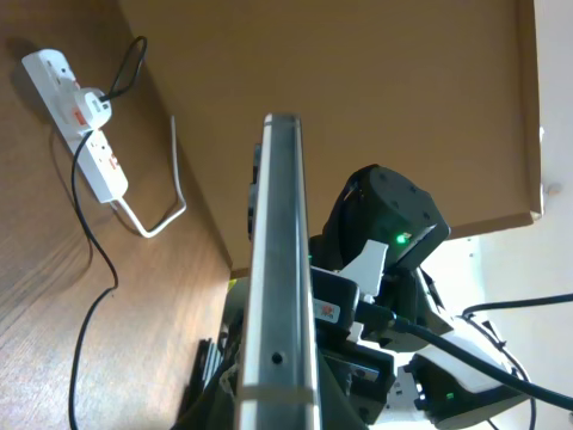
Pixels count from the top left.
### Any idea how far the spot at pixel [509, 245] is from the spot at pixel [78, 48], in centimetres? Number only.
326.6

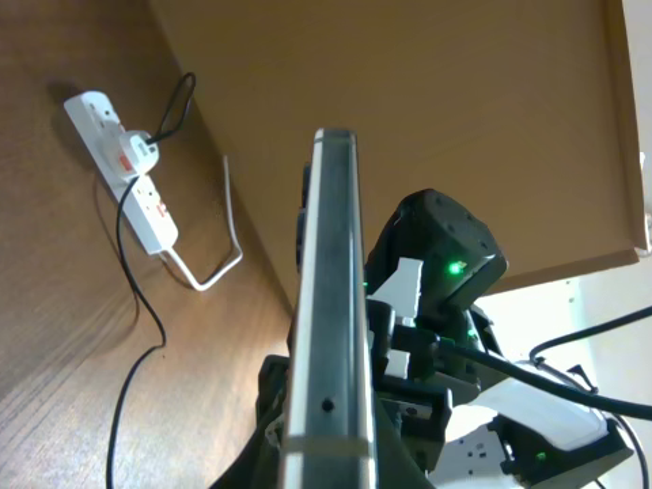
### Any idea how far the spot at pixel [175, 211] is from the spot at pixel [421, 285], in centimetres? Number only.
50.7

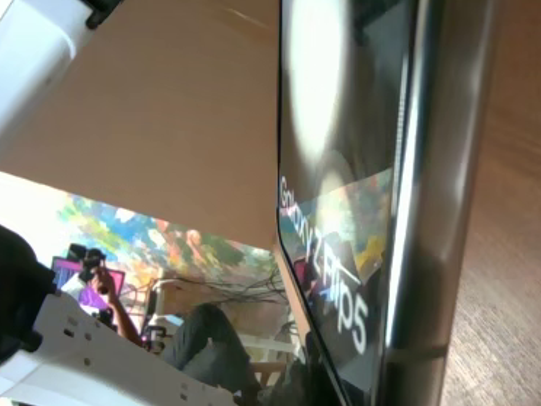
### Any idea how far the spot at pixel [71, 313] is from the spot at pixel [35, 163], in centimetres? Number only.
56.5

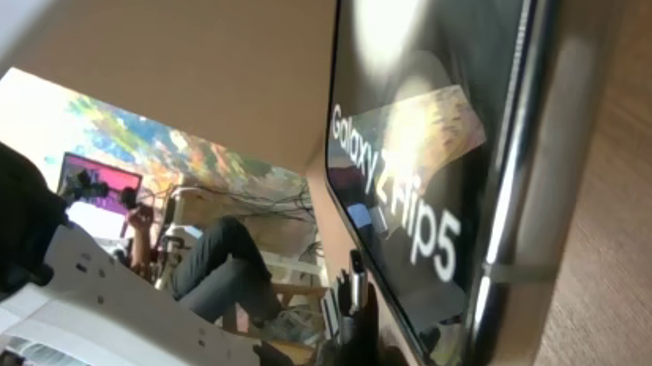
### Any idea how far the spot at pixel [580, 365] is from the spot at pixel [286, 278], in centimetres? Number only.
218.4

